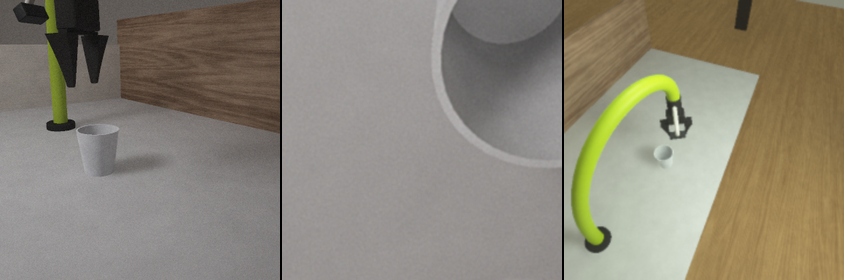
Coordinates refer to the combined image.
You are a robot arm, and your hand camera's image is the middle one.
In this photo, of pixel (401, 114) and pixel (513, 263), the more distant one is pixel (513, 263).
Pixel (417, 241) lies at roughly 35.3 cm from the camera.
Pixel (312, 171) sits 32.7 cm from the camera.
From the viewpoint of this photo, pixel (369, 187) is 33.5 cm away.
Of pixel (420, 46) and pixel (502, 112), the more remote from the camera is pixel (420, 46).
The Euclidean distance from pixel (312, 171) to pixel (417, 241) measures 7.1 cm.
